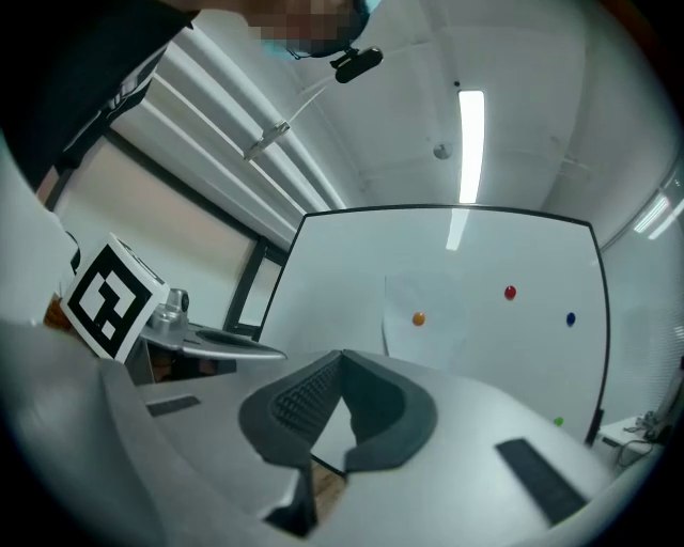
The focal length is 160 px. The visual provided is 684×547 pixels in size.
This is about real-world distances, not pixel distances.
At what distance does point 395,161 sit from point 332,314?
6.983ft

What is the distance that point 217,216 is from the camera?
1107mm

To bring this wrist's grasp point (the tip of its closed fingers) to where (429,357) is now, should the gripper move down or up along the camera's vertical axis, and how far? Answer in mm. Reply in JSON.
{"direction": "down", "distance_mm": 158}

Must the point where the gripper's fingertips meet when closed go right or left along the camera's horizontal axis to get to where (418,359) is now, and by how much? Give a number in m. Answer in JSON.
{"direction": "right", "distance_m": 0.190}

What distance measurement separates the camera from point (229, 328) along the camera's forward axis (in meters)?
1.20

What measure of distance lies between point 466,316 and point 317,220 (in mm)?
667

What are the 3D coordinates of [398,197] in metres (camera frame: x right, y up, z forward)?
(0.862, 1.123, 2.311)

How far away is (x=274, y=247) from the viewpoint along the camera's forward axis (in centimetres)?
153.7

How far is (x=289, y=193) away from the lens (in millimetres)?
939

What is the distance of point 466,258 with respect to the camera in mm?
376

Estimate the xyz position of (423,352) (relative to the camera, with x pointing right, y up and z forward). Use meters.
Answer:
(0.196, -0.201, 0.340)

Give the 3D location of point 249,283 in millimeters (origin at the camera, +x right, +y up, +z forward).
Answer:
(-857, -134, 1360)

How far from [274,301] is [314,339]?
26.2 cm

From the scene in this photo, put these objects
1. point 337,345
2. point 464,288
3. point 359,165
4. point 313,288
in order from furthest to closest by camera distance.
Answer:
point 359,165 > point 313,288 > point 337,345 > point 464,288

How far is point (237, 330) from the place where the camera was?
126.3 centimetres

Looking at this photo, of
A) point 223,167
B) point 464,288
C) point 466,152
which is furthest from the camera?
point 466,152

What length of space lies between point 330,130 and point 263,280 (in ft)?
6.15

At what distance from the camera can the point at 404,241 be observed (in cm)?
48.3

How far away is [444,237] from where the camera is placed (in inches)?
16.83

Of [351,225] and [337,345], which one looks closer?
[337,345]

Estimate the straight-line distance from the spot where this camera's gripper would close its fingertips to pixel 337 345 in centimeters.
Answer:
38.4

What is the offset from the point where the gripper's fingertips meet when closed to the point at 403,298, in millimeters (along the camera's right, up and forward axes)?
(172, -27, 312)

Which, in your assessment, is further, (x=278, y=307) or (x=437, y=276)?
(x=278, y=307)

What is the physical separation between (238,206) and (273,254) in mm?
629

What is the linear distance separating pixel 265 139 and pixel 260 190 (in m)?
0.44

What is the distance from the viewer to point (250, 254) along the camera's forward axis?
4.582 ft
